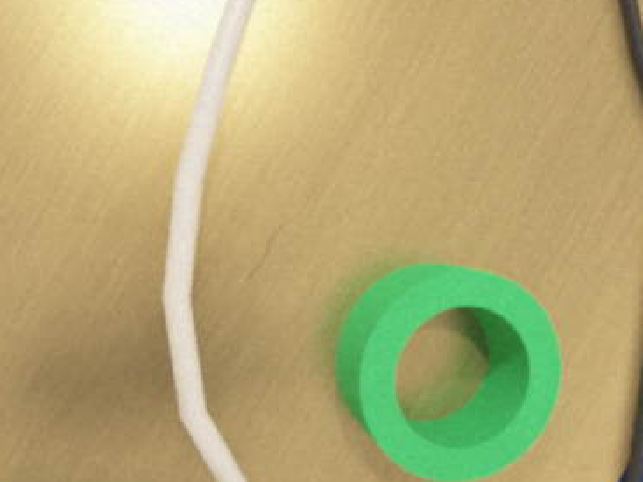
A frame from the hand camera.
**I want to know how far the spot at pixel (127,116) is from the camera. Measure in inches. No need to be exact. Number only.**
6

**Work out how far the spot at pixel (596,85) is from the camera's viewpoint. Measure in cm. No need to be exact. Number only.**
17

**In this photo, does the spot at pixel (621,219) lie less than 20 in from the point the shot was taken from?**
yes

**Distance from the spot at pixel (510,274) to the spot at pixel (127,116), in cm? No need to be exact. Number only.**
10

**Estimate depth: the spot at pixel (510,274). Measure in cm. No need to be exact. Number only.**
17

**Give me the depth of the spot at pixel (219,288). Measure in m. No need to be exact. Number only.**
0.15

